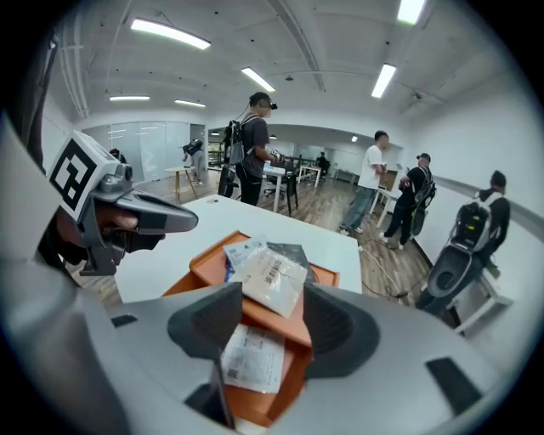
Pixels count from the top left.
Question: Am I right that pixel (331, 296) is closer to the camera than pixel (336, 115), or not?
Answer: yes

Question: Am I right that pixel (378, 155) is closer to the camera than pixel (301, 125), or not?
Answer: yes

Question: Am I right that pixel (158, 166) is closer to the camera than pixel (376, 123), or not?
Answer: no

Question: Give the depth of pixel (362, 114) relative to the camera. Answer in meters. Answer in a sentence.
Answer: The camera sees pixel (362, 114) at a depth of 2.67 m.

